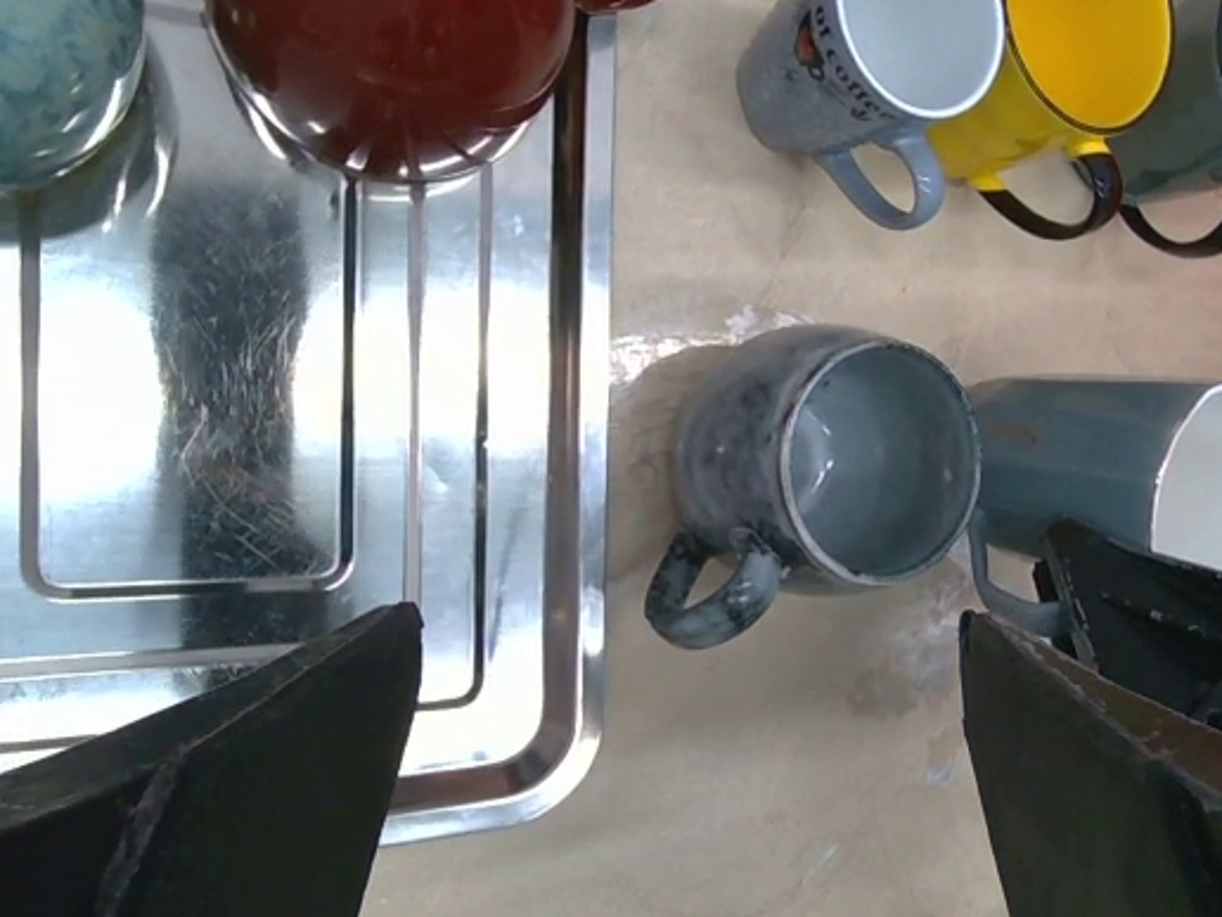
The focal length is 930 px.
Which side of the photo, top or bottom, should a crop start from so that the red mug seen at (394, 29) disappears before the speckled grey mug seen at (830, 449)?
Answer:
top
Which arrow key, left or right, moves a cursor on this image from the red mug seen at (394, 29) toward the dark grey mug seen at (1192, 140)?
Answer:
right
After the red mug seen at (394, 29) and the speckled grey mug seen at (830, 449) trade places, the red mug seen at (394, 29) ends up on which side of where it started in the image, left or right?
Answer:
right
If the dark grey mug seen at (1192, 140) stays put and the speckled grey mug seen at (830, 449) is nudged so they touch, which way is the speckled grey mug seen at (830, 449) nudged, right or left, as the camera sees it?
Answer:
right
